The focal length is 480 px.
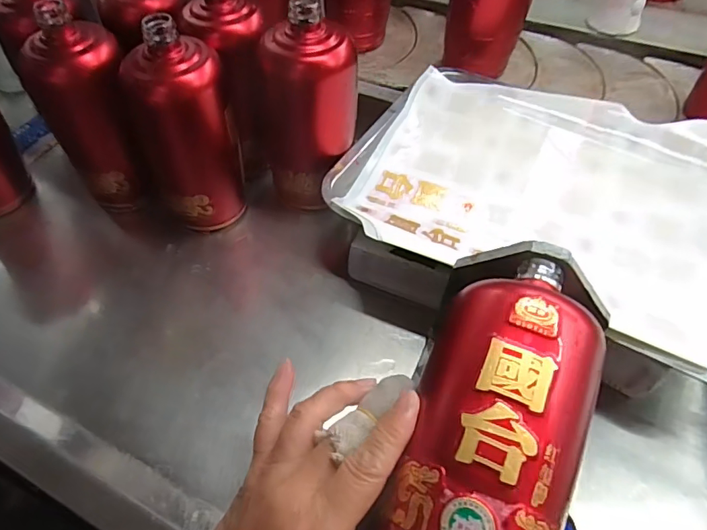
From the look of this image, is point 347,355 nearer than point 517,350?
No

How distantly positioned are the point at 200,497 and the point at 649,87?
2.064ft

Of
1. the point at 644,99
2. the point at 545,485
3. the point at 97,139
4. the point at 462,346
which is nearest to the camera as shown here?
the point at 545,485

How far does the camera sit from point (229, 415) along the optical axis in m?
0.36

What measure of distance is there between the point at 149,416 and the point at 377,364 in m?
0.18

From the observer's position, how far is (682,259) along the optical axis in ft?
1.32

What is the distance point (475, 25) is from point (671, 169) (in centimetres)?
24.8

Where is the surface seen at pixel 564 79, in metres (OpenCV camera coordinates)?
(0.249, -0.222, 0.595)

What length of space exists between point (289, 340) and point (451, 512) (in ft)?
0.70

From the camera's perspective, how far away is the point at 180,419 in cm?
35.2

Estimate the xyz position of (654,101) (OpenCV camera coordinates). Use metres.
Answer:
(0.337, -0.184, 0.571)

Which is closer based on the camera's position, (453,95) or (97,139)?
(97,139)

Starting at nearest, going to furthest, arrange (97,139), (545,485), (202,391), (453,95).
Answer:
(545,485), (202,391), (97,139), (453,95)

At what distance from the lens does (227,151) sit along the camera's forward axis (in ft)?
1.36

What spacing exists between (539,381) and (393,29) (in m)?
0.57

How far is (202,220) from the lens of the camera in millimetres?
452

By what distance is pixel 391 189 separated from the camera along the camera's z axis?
0.44 meters

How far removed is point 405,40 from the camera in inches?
25.37

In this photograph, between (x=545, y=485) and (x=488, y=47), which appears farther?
(x=488, y=47)

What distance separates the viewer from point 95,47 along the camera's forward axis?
38.2cm

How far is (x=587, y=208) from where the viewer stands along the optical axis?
0.44 meters

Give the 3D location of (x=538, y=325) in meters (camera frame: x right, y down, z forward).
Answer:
(0.089, 0.030, 0.244)

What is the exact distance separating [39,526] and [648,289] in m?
0.59
